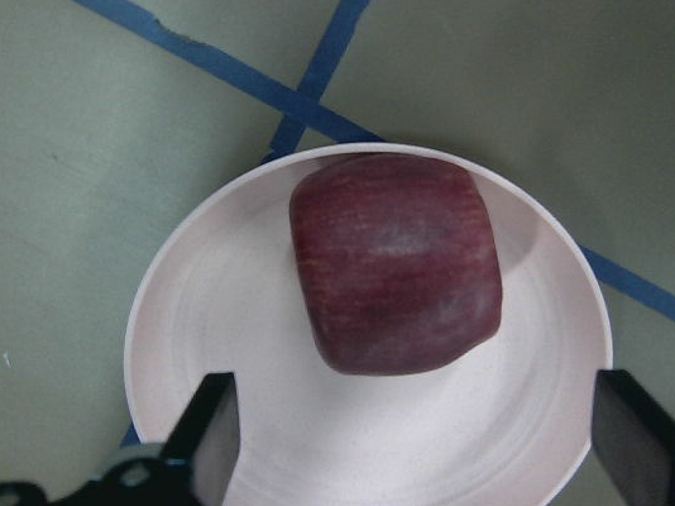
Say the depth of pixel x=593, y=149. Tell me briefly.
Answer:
Pixel x=593, y=149 sits 233 millimetres from the camera.
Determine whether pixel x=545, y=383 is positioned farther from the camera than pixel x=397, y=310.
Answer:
yes
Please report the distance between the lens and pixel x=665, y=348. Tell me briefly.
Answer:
The depth at pixel x=665, y=348 is 260 millimetres.
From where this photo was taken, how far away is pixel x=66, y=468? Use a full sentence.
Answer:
Relative to the camera, pixel x=66, y=468 sits at a depth of 290 millimetres.
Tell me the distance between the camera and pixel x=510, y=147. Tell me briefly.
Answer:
The camera sees pixel x=510, y=147 at a depth of 233 millimetres.
